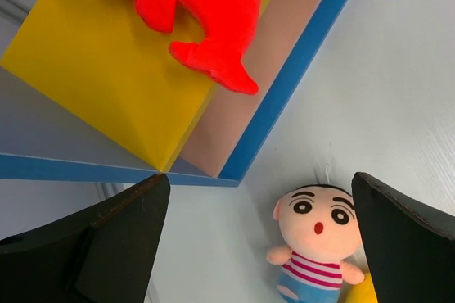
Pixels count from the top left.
Suppose the pink-faced doll gets nudged to the right in the picture; would it end up more centred? Answer: No
In a list sorted by decreasing x-coordinate, would an object exactly at the image centre come before or after the yellow top board at (83, 47)? Answer: Before
Which side of the image is free of the yellow top board at (83, 47), left or right? Answer: Right
